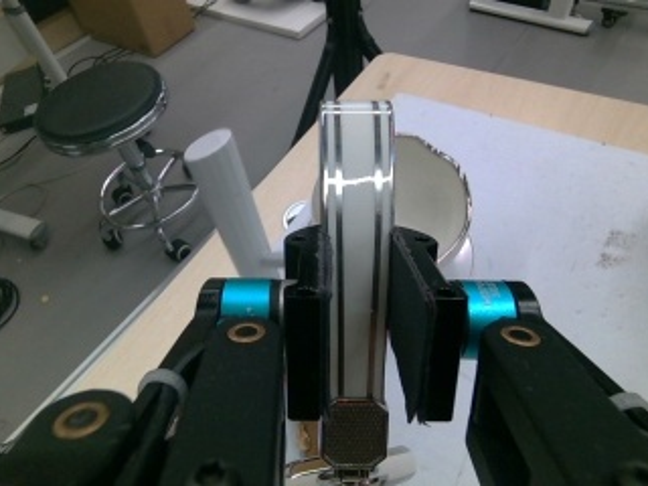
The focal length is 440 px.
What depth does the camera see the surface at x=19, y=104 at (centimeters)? 183.0
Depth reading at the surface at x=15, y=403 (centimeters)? 106.5
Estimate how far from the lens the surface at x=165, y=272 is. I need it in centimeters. 125.6
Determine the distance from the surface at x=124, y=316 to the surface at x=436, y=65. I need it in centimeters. 99.7
